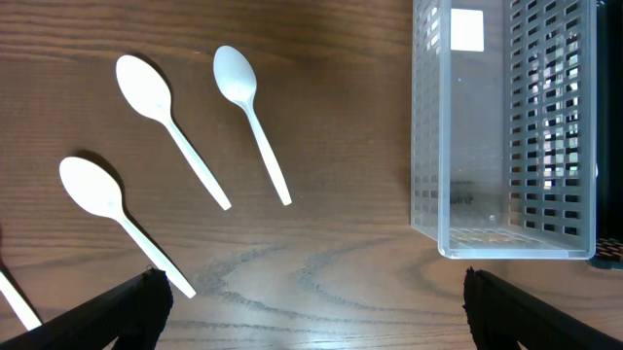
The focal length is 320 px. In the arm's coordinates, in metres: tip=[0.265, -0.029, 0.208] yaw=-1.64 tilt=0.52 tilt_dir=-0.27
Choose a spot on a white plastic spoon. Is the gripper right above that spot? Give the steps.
White plastic spoon: pixel (91, 186)
Spot straight below the gripper: (286, 221)
Gap right in the image ≈ -0.178 m
Gap up in the image ≈ 0.033 m
Image right, in the arm's axes = (cos(yaw), sin(yaw)) = (cos(-1.64), sin(-1.64)) = (-0.069, -0.998)
Image up, in the arm's axes = (-sin(yaw), cos(yaw)) = (0.998, -0.069)
Move = gap right × image right + gap up × image up = -0.178 × (-0.069, -0.998) + 0.033 × (0.998, -0.069) = (0.045, 0.175) m
New position = tip + move = (0.265, -0.029) + (0.045, 0.175) = (0.310, 0.146) m
Distance to move = √(0.045² + 0.175²) = 0.181 m
Lined up (within 0.02 m)? 0.181 ≥ 0.02, so no
